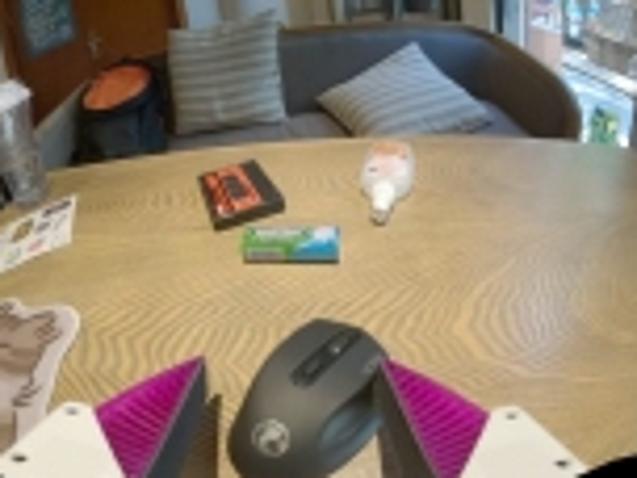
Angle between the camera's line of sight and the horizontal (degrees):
37
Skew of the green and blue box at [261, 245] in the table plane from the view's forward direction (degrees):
80
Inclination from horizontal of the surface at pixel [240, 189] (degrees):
0
